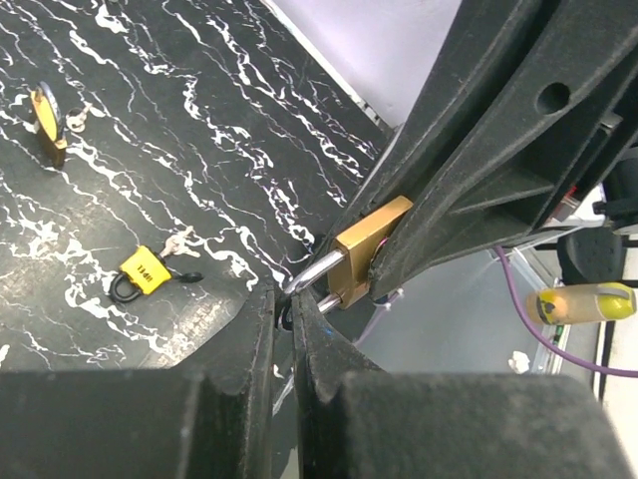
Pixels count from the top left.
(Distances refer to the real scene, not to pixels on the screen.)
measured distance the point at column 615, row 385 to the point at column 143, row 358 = 2.598 m
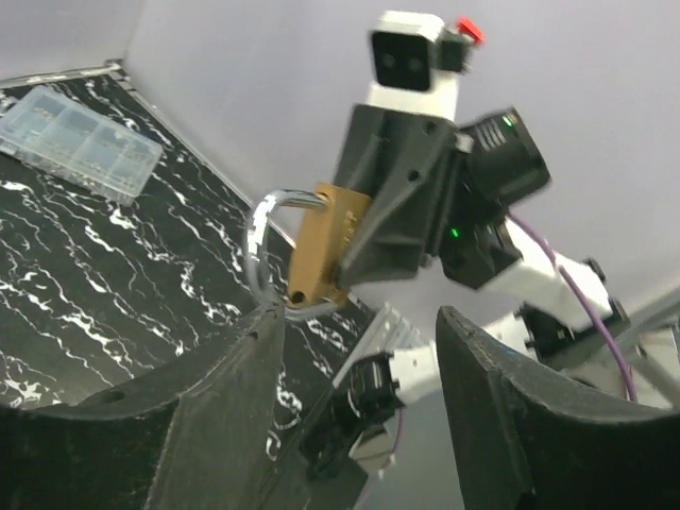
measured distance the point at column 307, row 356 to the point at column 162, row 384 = 0.706 m
